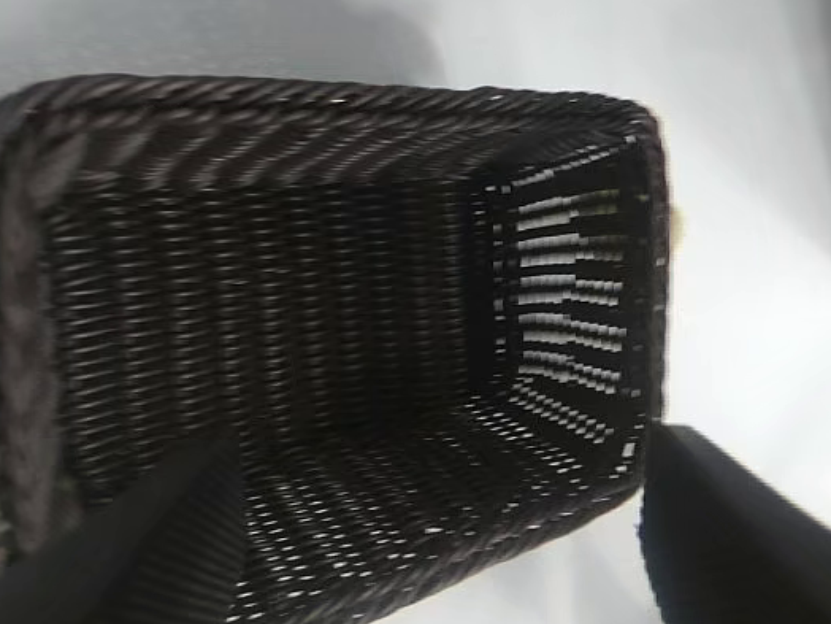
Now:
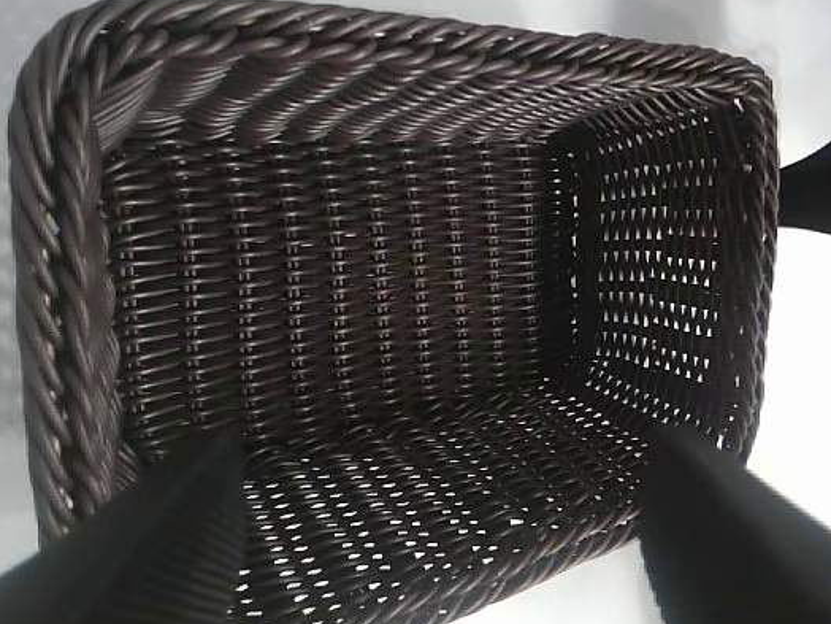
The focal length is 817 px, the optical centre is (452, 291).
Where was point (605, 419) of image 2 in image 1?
[528, 432]
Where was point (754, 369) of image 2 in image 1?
[654, 381]
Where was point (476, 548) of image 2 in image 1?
[393, 556]
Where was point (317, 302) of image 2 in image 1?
[249, 335]
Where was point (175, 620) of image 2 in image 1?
on the gripper
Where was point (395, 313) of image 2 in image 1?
[325, 342]
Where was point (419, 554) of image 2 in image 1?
[340, 564]
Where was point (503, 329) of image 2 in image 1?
[431, 352]
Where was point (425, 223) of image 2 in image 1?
[353, 257]
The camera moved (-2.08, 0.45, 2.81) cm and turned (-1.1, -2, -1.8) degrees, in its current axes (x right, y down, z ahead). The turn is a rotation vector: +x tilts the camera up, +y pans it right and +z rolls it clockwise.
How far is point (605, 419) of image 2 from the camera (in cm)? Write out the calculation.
Match in image 1: (528, 432)
Lens distortion: small
Corrected for the turn = (528, 432) rotated by (1.1, 2, 1.8) degrees = (552, 419)
Parallax in x = 552 − 605 = -53 px
Pixels from centre = 552 − 452 = 100 px
Depth = (focal length × move right − pixels from centre × move ahead) / parallax = (817 × (-2.08) − 100 × 2.81) / (-53) = (-1699.36 − 281) / (-53) = -1980.36 / (-53) = 37.4 cm
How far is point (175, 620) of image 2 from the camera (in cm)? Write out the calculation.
Match in image 1: it moves with the camera, so can't triangulate
Depth ≈ 8.8 cm
